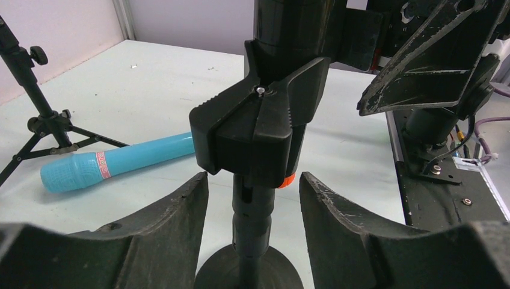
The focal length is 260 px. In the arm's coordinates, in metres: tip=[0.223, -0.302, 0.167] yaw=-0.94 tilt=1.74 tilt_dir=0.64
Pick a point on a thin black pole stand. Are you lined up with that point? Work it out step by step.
Thin black pole stand: pixel (52, 123)
Where the gripper would land, going straight down: (254, 177)
Error right in the picture ≈ -0.271 m
Error up in the picture ≈ 0.178 m
Picture right, in the arm's axes = (cos(yaw), sin(yaw)) = (cos(-0.94), sin(-0.94)) = (0.590, -0.808)
Picture up, in the arm's axes = (-sin(yaw), cos(yaw)) = (0.808, 0.590)
Move = error right × picture right + error up × picture up = -0.271 × (0.590, -0.808) + 0.178 × (0.808, 0.590) = (-0.016, 0.324) m
New position = tip + move = (0.223, -0.302) + (-0.016, 0.324) = (0.207, 0.022) m
Distance to move = √((-0.016)² + 0.324²) = 0.324 m
Lined up (within 0.02 m)? 0.324 ≥ 0.02, so no
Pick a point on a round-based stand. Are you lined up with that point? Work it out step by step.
Round-based stand: pixel (218, 273)
Where the gripper would land, going straight down: (254, 177)
Error right in the picture ≈ -0.034 m
Error up in the picture ≈ 0.010 m, after correcting for the viewing angle (in raw pixels, the point is below the landing spot)
Picture right, in the arm's axes = (cos(yaw), sin(yaw)) = (cos(-0.94), sin(-0.94)) = (0.590, -0.808)
Picture up, in the arm's axes = (-sin(yaw), cos(yaw)) = (0.808, 0.590)
Move = error right × picture right + error up × picture up = -0.034 × (0.590, -0.808) + 0.010 × (0.808, 0.590) = (-0.012, 0.033) m
New position = tip + move = (0.223, -0.302) + (-0.012, 0.033) = (0.211, -0.269) m
Distance to move = √((-0.012)² + 0.033²) = 0.035 m
Lined up (within 0.02 m)? 0.035 ≥ 0.02, so no
